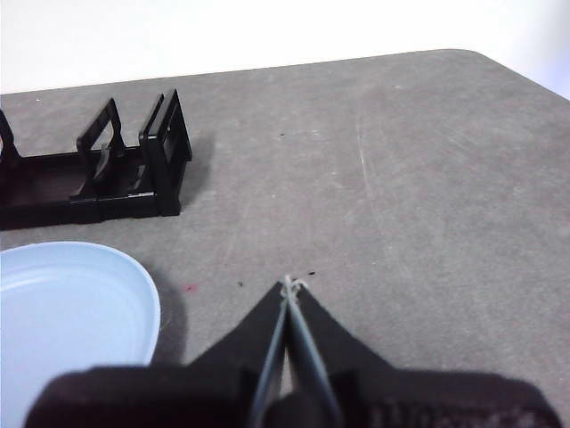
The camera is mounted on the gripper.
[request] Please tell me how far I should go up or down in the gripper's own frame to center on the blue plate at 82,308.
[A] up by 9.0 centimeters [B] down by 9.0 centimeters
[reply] B
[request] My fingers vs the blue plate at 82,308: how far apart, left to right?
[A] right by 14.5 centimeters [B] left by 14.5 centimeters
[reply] B
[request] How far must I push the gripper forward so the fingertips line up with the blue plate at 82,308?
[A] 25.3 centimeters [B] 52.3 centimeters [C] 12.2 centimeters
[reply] C
